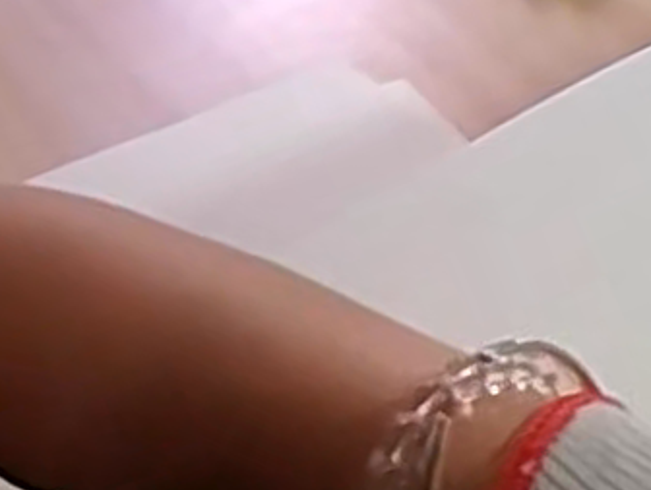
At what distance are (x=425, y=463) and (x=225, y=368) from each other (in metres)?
0.057

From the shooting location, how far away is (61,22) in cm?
131.1

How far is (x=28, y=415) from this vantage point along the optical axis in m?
0.350

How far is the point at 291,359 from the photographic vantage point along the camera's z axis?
1.038 ft

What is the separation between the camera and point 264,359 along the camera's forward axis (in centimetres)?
31.9

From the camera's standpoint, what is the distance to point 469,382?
0.298 metres

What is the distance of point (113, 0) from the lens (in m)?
1.306

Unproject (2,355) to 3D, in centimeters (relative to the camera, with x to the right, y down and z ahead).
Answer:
(-7.9, 2.7, 34.4)

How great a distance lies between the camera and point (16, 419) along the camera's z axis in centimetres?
35.2

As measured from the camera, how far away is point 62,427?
1.138 ft

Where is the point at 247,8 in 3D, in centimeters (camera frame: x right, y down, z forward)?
(-7.1, -21.4, 123.6)

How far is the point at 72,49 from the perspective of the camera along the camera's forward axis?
1.312 meters

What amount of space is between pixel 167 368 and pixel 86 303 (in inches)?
1.11

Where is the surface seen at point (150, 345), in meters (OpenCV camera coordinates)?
(-0.041, 0.024, 0.331)
